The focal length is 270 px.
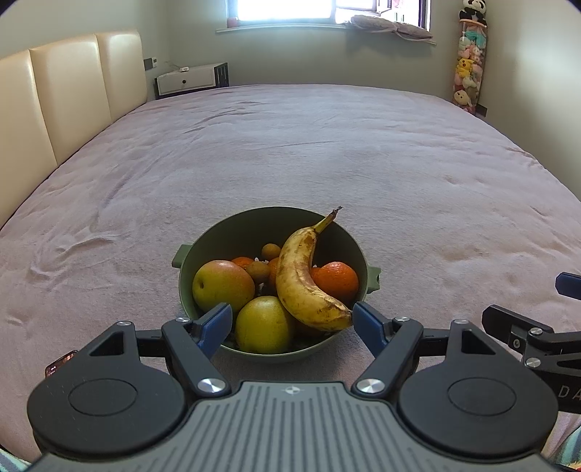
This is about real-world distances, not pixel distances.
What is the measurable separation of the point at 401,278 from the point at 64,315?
1.636 feet

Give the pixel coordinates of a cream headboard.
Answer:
(73,94)

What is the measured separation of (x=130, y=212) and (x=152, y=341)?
1.592 feet

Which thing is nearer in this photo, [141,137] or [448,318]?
[448,318]

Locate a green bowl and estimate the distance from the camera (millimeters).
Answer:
(218, 236), 324 millimeters

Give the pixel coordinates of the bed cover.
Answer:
(327,153)

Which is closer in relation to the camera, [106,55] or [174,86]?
[106,55]

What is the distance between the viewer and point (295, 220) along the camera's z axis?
34.2 cm

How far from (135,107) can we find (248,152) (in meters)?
1.159

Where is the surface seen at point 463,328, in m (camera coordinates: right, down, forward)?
(0.063, 0.032, 0.082)

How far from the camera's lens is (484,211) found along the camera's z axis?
456 mm

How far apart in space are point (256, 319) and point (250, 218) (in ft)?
0.454

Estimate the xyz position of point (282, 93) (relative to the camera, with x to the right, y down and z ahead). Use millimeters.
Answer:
(-48, -731, 1185)

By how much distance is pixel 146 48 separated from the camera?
1.358 m

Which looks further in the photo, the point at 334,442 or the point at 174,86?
the point at 174,86

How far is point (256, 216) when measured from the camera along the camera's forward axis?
1.119ft

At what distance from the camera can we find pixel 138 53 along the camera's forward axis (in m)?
1.130

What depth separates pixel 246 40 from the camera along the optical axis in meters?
1.717

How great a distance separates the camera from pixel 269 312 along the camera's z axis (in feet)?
0.838

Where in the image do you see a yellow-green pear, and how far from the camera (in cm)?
(263, 323), 24.9 cm

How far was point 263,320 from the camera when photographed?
251 millimetres

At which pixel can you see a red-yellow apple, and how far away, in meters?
[222,285], 0.260 meters

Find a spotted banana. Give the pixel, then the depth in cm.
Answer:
[300, 280], 26.2 cm
